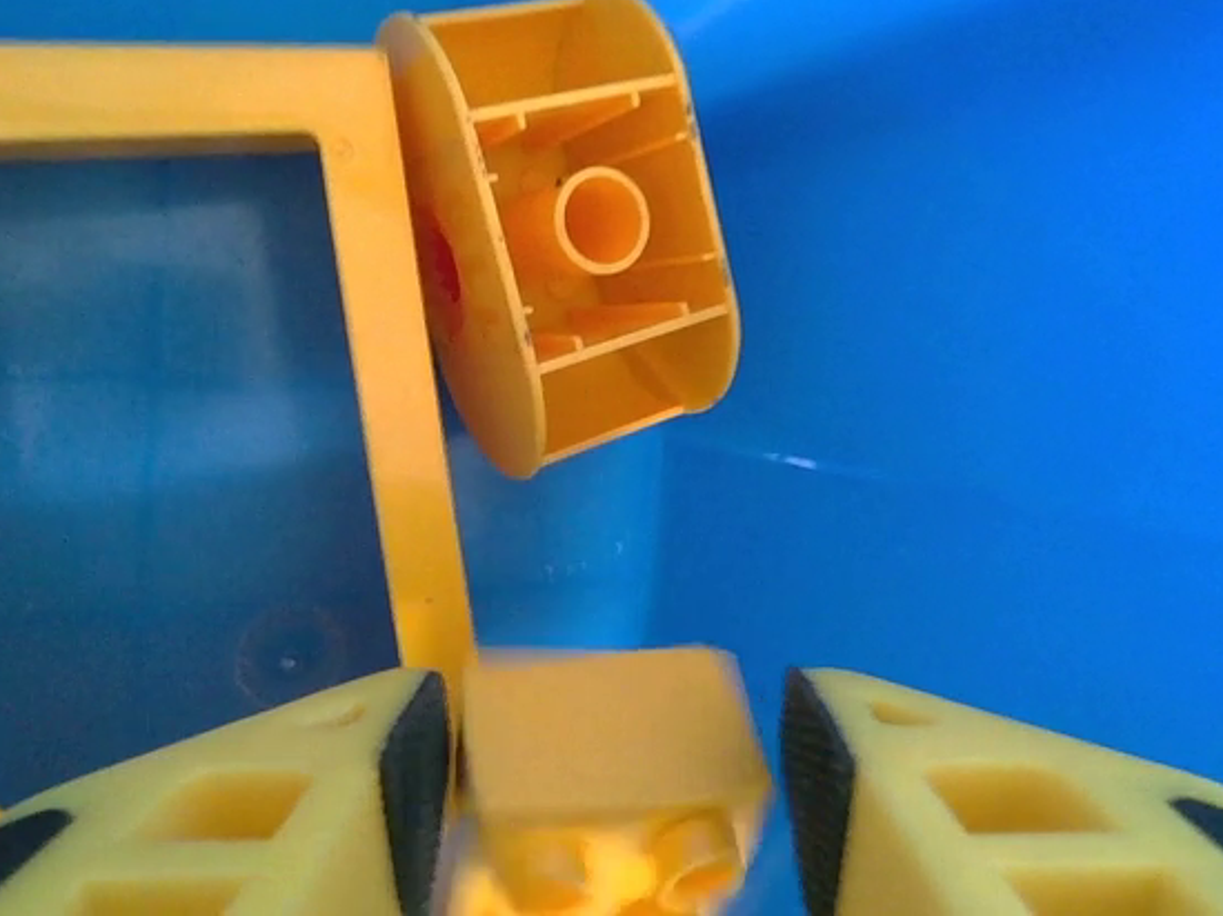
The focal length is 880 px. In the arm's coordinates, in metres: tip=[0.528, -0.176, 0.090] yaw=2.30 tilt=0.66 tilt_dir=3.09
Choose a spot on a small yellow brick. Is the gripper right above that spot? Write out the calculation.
Small yellow brick: at (610, 750)
Where the gripper would land: (614, 715)
Error right in the picture ≈ -0.003 m
Error up in the picture ≈ -0.002 m
Picture right, in the arm's axes = (cos(yaw), sin(yaw)) = (cos(2.30), sin(2.30)) = (-0.666, 0.746)
Picture up, in the arm's axes = (-sin(yaw), cos(yaw)) = (-0.746, -0.666)
Move = error right × picture right + error up × picture up = -0.003 × (-0.666, 0.746) + (-0.002) × (-0.746, -0.666) = (0.003, -0.001) m
Target = tip + move = (0.528, -0.176) + (0.003, -0.001) = (0.531, -0.177) m
Distance to move = √(0.003² + (-0.001)²) = 0.003 m
Lined up (within 0.02 m)? 0.003 < 0.02, so yes
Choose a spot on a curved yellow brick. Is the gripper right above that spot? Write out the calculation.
Curved yellow brick: at (577, 294)
Where the gripper would land: (614, 715)
Error right in the picture ≈ 0.010 m (measured parallel to the ground, though from here the point appears left of the landing spot)
Error up in the picture ≈ 0.047 m
Picture right, in the arm's axes = (cos(yaw), sin(yaw)) = (cos(2.30), sin(2.30)) = (-0.666, 0.746)
Picture up, in the arm's axes = (-sin(yaw), cos(yaw)) = (-0.746, -0.666)
Move = error right × picture right + error up × picture up = 0.010 × (-0.666, 0.746) + 0.047 × (-0.746, -0.666) = (-0.042, -0.024) m
Target = tip + move = (0.528, -0.176) + (-0.042, -0.024) = (0.486, -0.200) m
Distance to move = √((-0.042)² + (-0.024)²) = 0.048 m
Lined up (within 0.02 m)? 0.048 ≥ 0.02, so no
